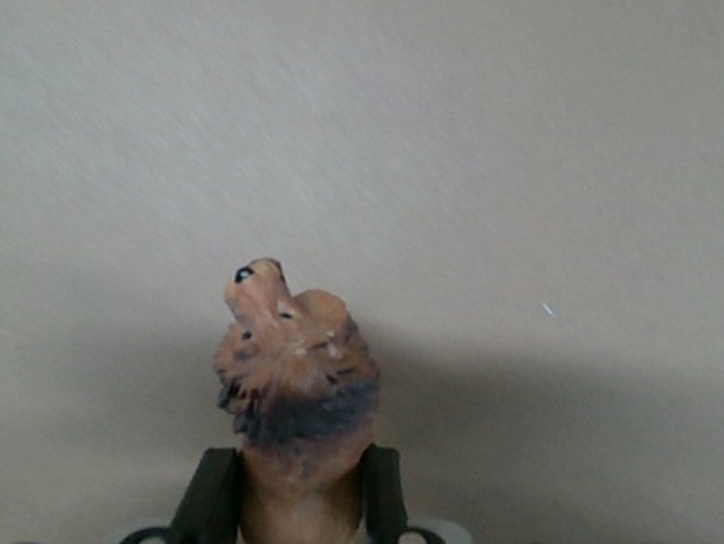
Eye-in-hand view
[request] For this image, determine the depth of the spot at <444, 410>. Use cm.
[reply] 20.8 cm
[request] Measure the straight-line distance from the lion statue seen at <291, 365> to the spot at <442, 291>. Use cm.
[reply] 8.1 cm
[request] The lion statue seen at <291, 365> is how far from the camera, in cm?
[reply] 13.6 cm
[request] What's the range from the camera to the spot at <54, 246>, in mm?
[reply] 204 mm
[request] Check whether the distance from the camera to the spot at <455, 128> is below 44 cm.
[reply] Yes
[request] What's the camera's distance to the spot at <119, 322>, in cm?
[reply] 20.5 cm
